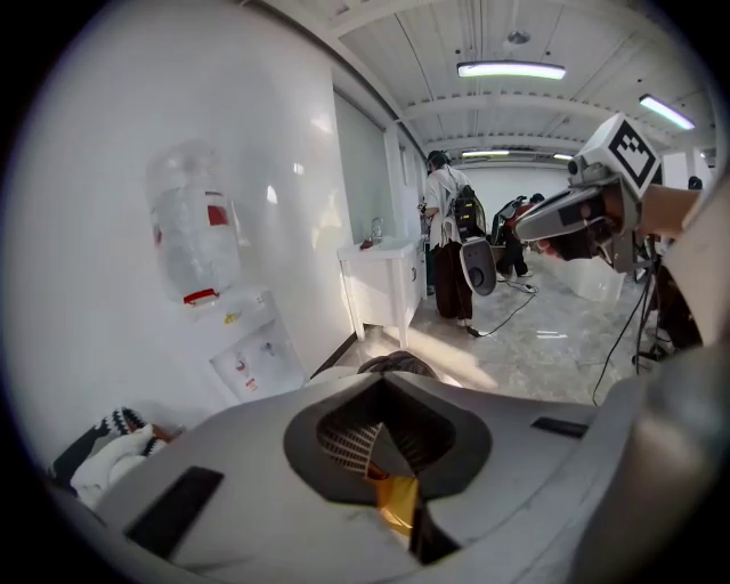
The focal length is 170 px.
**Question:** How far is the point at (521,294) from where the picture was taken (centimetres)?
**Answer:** 169.8 centimeters

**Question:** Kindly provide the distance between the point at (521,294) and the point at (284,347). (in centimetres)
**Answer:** 240.4 centimeters

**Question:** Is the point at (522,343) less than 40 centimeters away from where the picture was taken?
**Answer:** No

